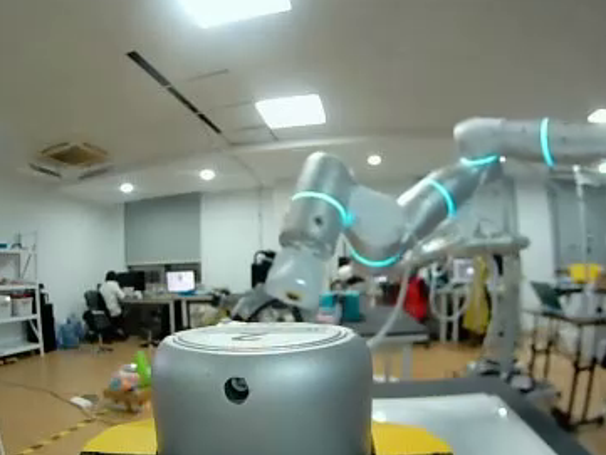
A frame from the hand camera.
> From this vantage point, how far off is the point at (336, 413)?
0.07 meters.
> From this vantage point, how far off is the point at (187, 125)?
3.50 meters.
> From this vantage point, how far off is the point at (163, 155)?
4.18 meters.
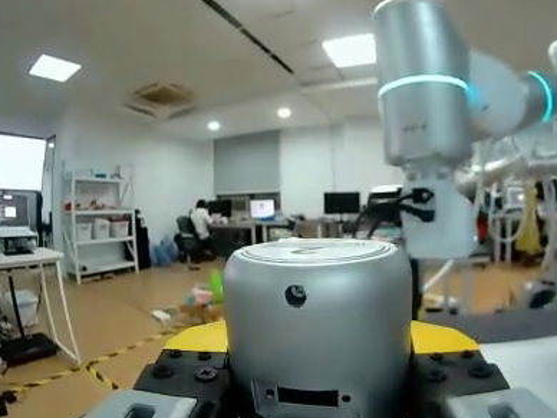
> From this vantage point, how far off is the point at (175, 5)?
2.02 meters.
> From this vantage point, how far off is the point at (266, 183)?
5.25 meters.
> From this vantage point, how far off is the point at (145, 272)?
4.39 meters.
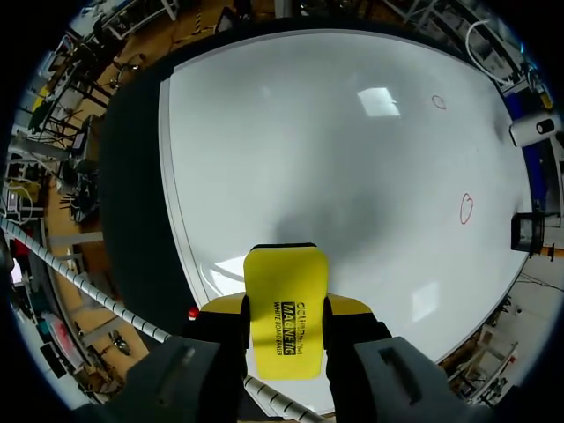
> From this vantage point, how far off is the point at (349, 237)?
0.17 meters.
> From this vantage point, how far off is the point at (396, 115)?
0.17 meters.
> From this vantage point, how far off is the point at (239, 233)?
0.17 meters.
